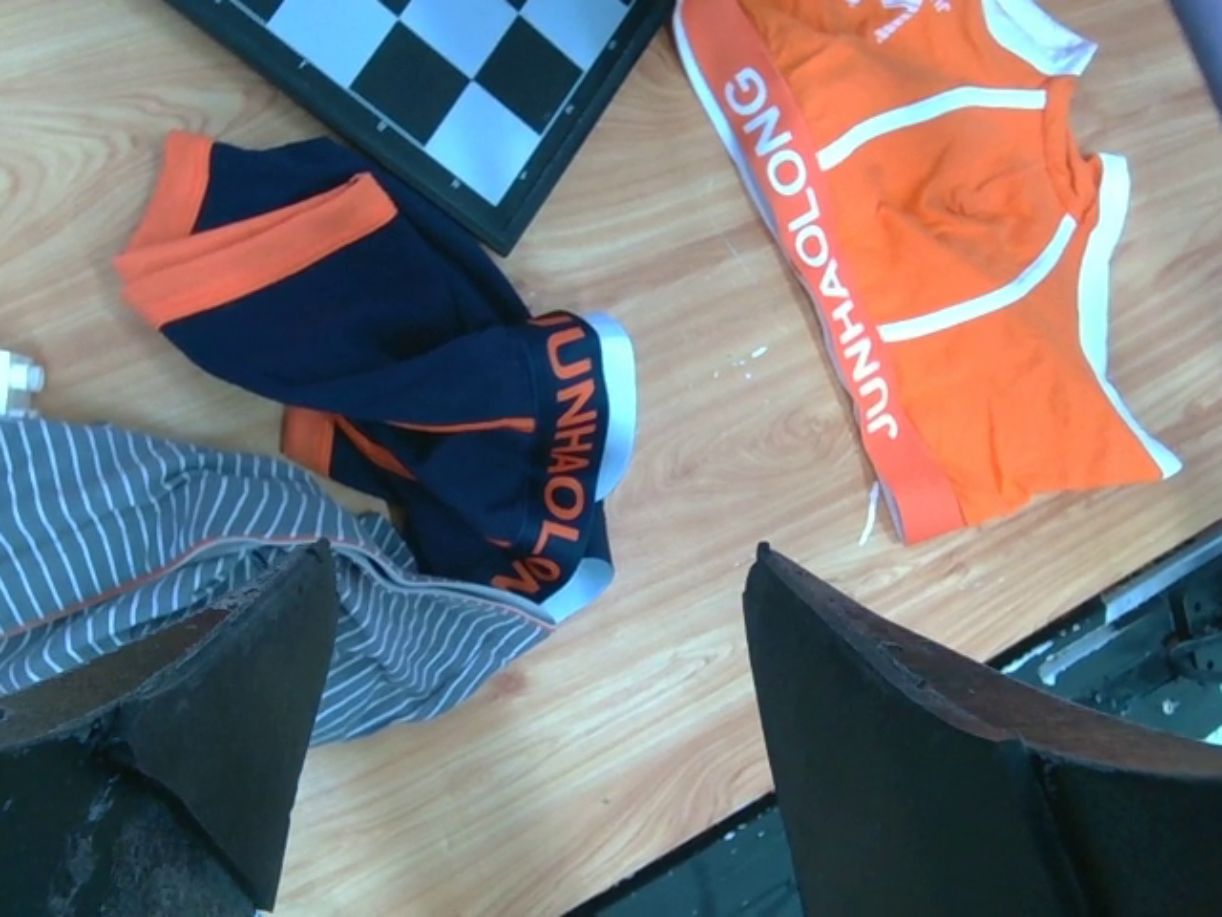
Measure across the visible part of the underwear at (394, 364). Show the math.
True span ~ 20.8 cm
Opposite edges: (150, 204), (600, 499)
Span in pixels = sqrt((600 - 150)**2 + (499 - 204)**2) = 538 px
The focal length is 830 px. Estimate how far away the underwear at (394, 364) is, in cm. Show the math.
Depth = focal length * true span / span in pixels = 830 * 20.8 / 538 = 32.1 cm
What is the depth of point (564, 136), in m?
0.35
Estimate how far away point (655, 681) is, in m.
0.40
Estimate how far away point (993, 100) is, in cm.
43.3
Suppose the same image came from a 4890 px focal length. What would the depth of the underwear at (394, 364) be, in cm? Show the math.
Depth = focal length * true span / span in pixels = 4890 * 20.8 / 538 = 189.1 cm
